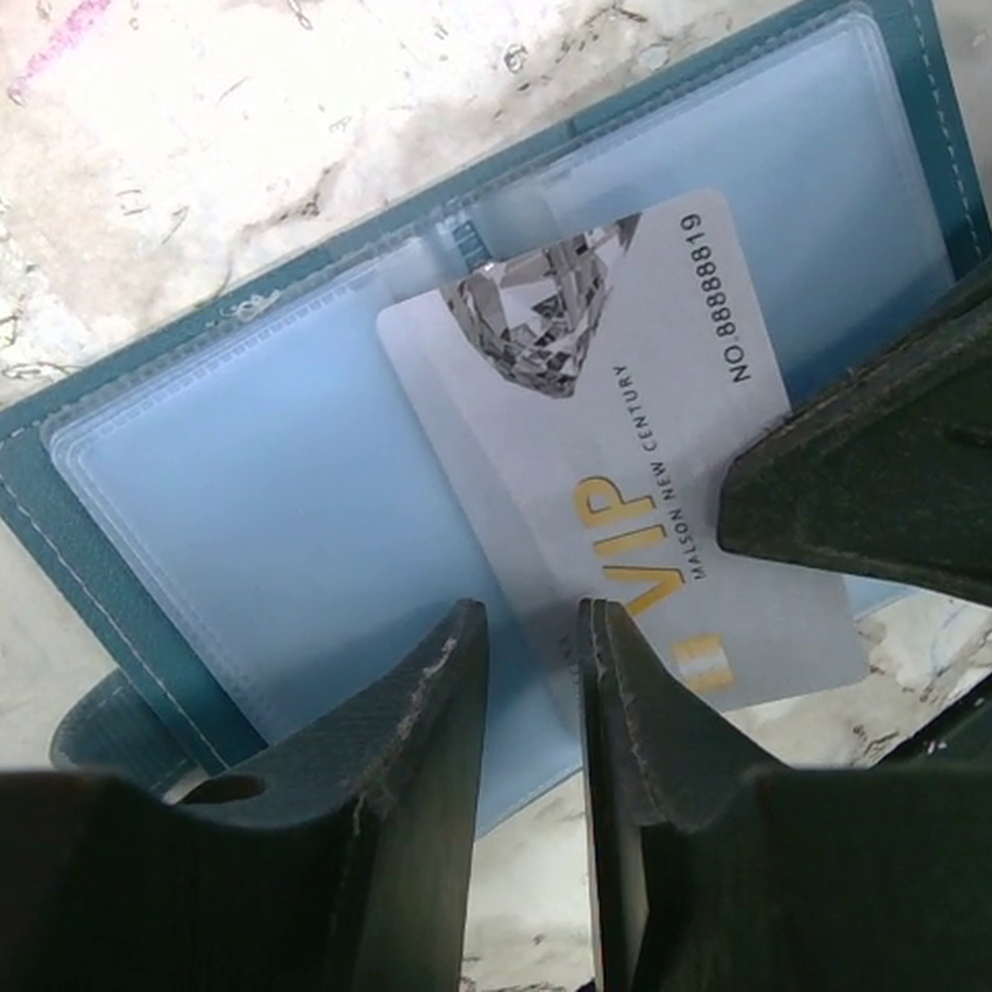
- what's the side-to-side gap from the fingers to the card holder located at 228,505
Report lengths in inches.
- 1.8 in to the left
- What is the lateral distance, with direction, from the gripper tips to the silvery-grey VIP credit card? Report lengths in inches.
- 0.3 in to the right
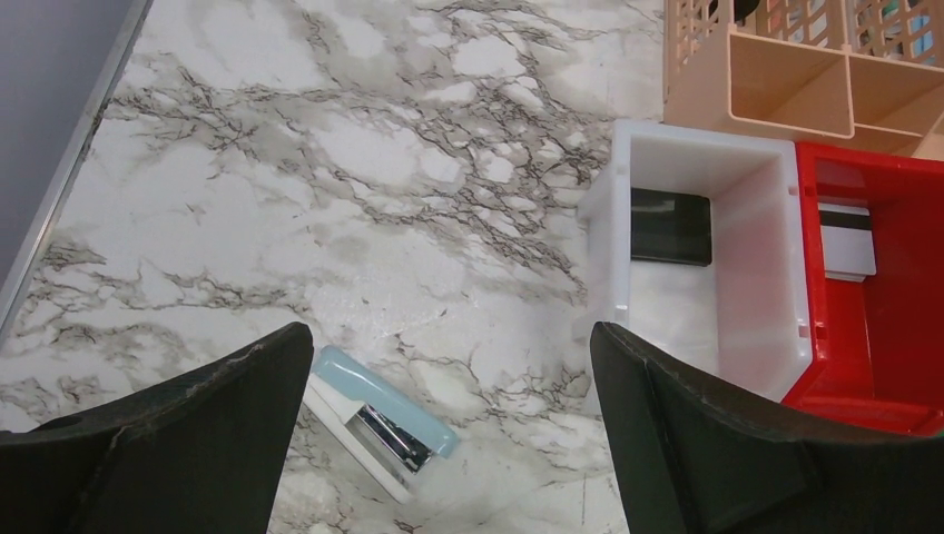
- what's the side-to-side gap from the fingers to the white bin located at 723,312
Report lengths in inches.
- 7.4 in to the right
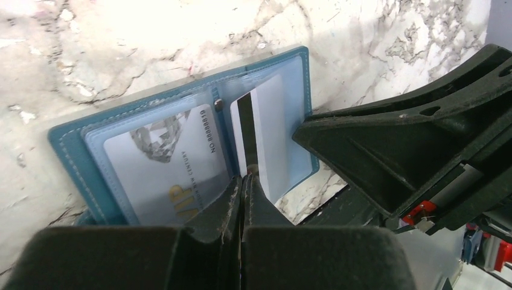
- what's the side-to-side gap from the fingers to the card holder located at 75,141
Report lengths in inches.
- 2.8 in to the left
